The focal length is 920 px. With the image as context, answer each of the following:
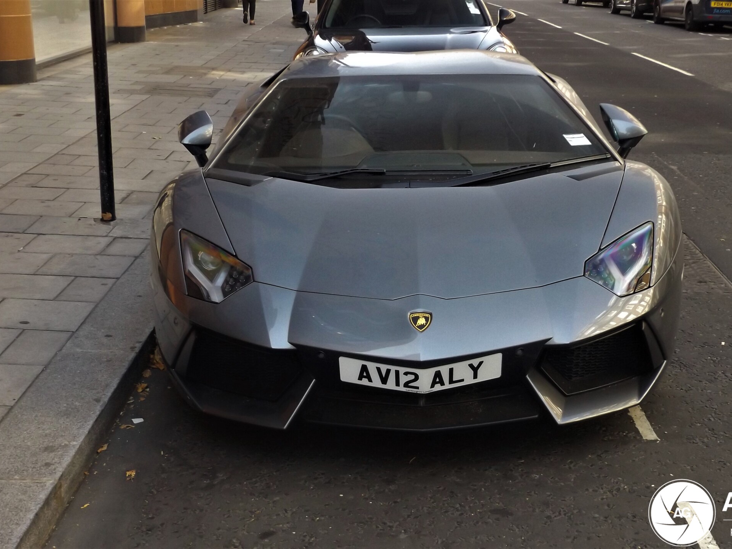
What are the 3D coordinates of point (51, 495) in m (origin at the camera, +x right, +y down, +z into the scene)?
(-0.98, 0.69, 2.92)

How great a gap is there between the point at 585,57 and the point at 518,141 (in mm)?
14250

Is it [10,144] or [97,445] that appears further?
[10,144]

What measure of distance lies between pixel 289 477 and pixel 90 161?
5.23 m

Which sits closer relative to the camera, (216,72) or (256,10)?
(216,72)

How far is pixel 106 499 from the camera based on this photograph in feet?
10.1

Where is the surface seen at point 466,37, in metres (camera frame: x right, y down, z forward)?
(0.92, -2.17, 8.40)

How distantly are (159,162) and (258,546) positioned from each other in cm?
542

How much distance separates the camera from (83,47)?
15.4 metres

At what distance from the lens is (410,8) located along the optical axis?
30.0ft

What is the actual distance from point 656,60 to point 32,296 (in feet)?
47.6

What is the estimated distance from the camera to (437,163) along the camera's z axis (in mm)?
3790

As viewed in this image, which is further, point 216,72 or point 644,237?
point 216,72

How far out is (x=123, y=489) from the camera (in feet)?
10.3

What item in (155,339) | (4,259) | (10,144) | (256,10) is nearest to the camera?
(155,339)

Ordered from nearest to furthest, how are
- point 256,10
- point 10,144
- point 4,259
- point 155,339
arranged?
point 155,339
point 4,259
point 10,144
point 256,10

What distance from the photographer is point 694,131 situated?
9607 millimetres

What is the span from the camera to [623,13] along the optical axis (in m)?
32.9

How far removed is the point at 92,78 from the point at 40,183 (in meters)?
6.23

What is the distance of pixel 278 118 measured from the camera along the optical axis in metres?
4.12

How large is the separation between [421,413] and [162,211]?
54.4 inches

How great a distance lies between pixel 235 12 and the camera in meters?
27.7

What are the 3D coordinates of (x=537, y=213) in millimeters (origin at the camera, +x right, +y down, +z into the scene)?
(626, -222, 3343)
